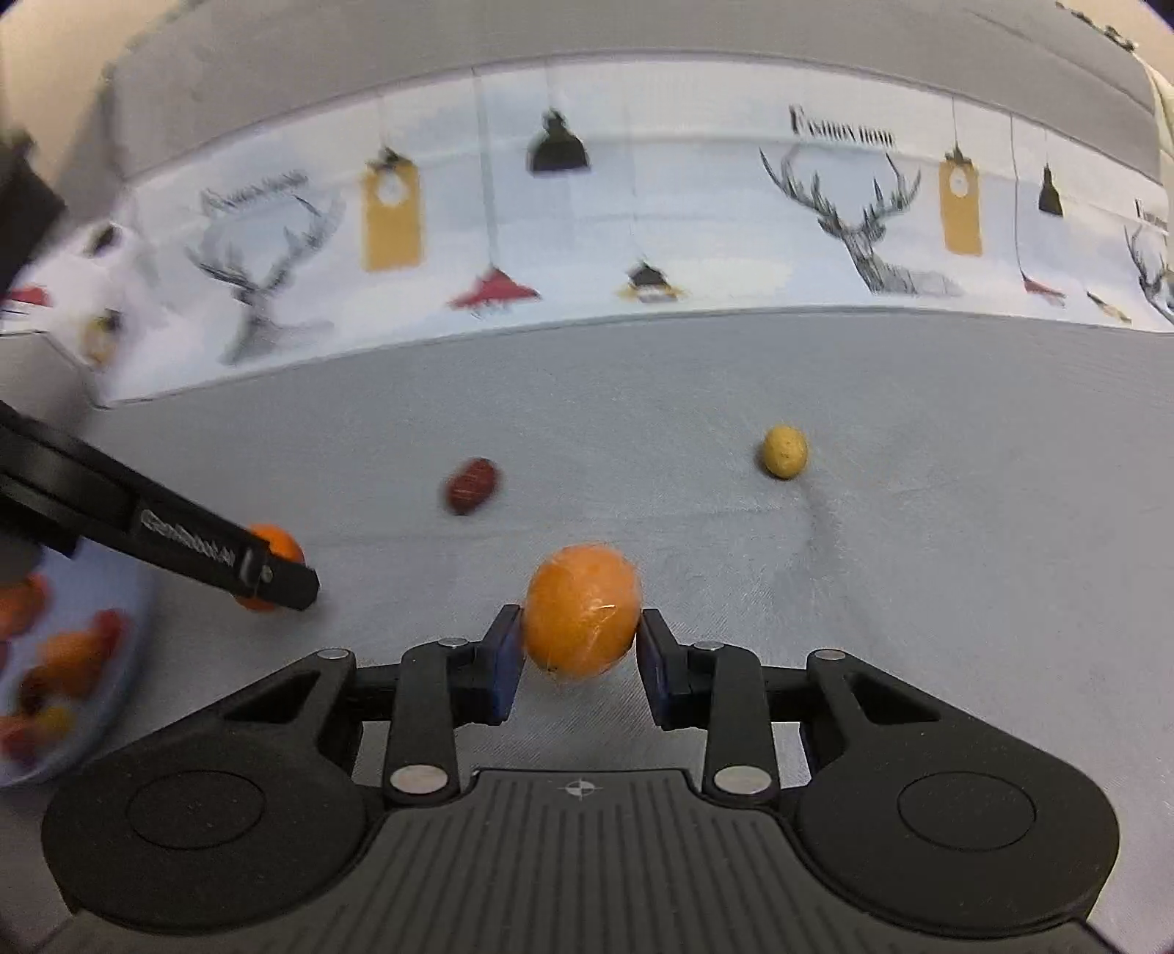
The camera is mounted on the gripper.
Prompt: If a push sent the yellow-green fruit @ 784,445 sliding toward the small orange fruit @ 580,617, which direction would it head from the camera's viewpoint, left or right? Answer in JSON.
Response: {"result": "left"}

Prompt: The arm sets a ruler down so it separates the small orange fruit @ 580,617 from the yellow-green fruit @ 784,445. Which side of the ruler is the small orange fruit @ 580,617 on in the image, right or left? Answer in JSON.
Response: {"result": "left"}

Prompt: Comparing closeness to the camera, which of these claims is accurate: the yellow-green fruit @ 784,445 is nearer or the small orange fruit @ 580,617 is nearer? Answer in JSON.
Response: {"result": "the small orange fruit is nearer"}

